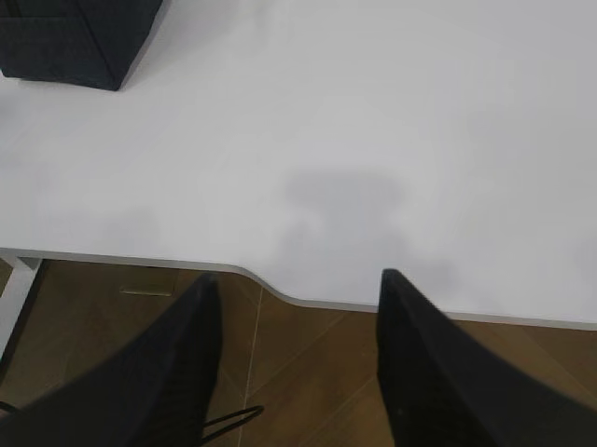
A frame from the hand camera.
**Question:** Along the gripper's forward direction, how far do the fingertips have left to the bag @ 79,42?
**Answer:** 336 mm

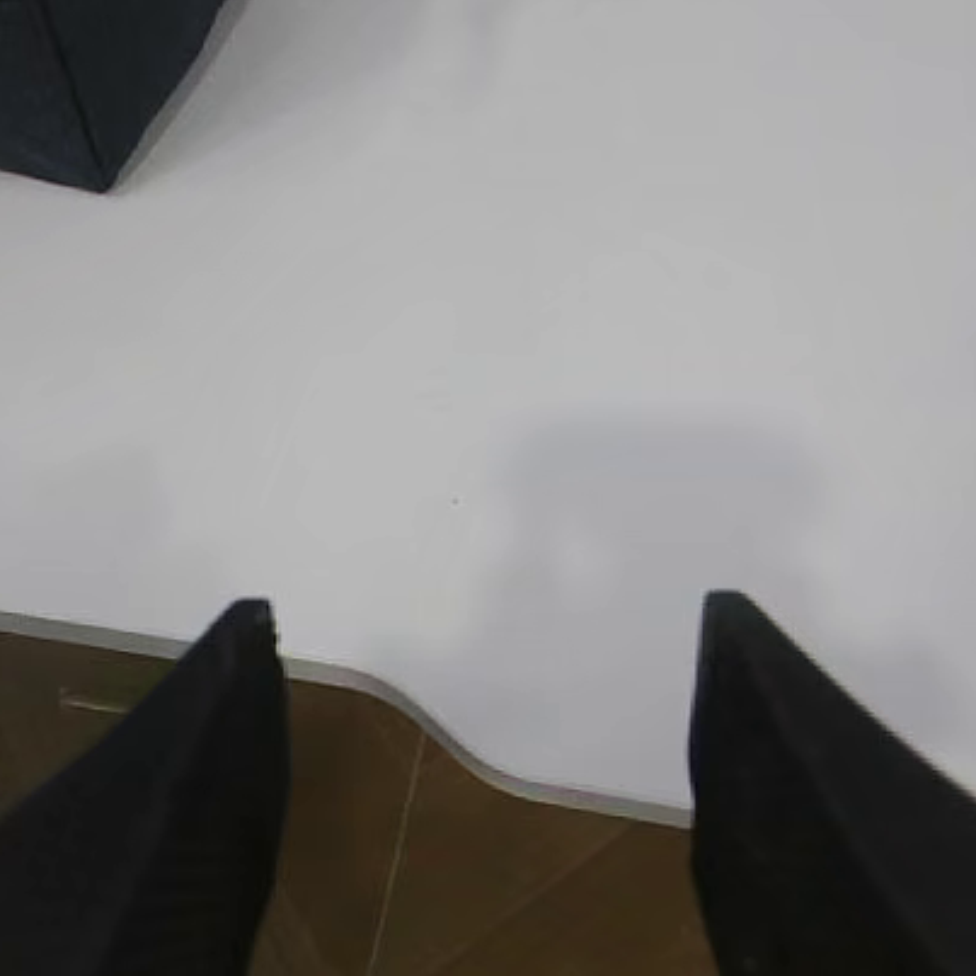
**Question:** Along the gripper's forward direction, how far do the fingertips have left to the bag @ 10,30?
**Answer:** 332 mm

